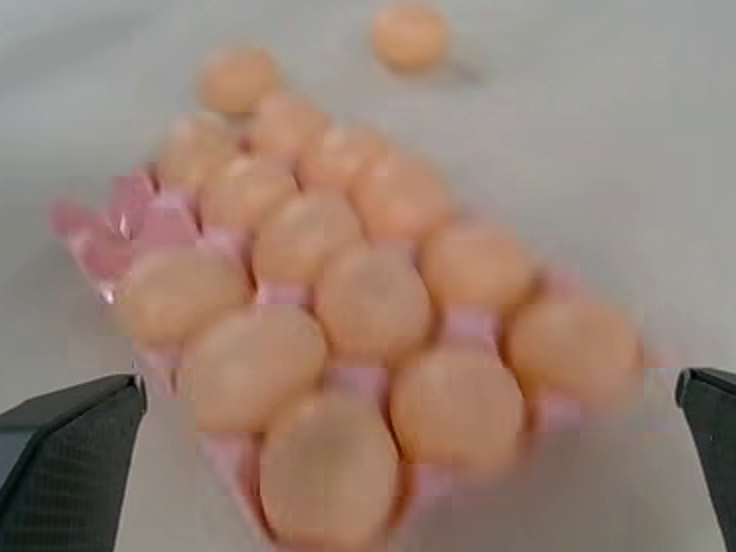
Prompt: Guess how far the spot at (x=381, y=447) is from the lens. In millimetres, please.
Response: It's 222 millimetres away.

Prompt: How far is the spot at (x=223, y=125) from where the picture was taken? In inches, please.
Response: 18.1 inches or so.

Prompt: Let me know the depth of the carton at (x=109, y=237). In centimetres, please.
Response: The depth is 32.5 centimetres.

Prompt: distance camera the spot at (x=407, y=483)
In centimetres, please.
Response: It's roughly 22.2 centimetres from the lens.

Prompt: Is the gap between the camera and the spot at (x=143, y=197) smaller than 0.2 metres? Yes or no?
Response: no

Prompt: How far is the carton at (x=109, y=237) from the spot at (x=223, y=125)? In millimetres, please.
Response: Around 153 millimetres, point to point.

